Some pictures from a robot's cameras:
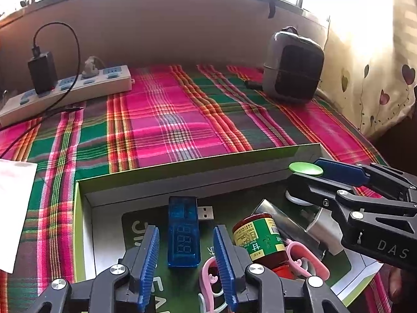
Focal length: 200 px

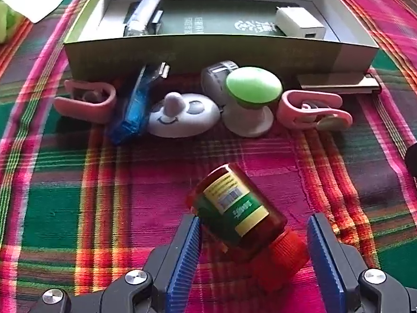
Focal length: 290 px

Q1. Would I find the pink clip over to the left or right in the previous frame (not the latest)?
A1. right

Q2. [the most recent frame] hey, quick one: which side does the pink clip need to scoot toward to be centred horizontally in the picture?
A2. left

